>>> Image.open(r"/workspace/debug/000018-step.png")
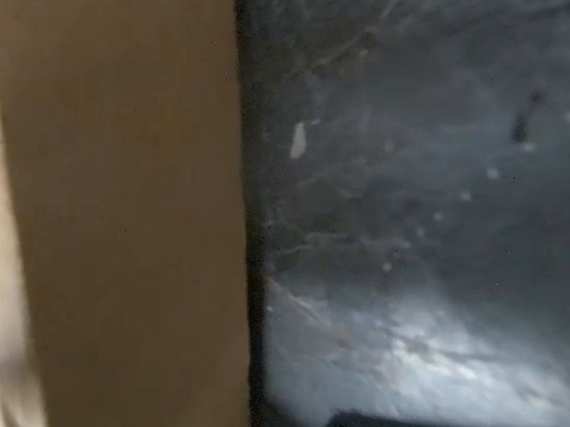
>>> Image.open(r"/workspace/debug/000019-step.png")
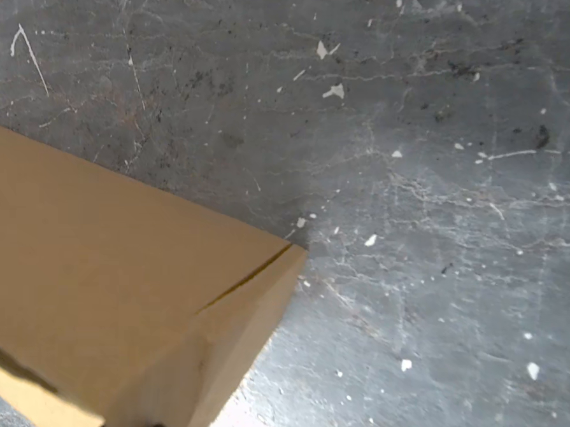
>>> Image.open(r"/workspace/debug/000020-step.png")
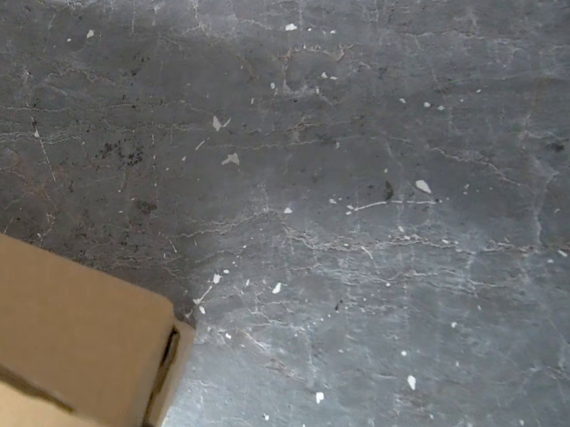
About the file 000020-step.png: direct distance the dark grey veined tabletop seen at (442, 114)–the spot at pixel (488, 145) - 3 cm
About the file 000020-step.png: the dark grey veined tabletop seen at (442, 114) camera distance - 30 cm
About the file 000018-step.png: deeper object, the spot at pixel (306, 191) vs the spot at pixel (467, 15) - the spot at pixel (306, 191)
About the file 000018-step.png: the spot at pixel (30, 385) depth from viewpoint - 7 cm
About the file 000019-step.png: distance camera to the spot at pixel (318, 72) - 27 cm
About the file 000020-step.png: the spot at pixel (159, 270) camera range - 27 cm
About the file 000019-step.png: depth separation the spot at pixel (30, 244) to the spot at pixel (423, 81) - 13 cm
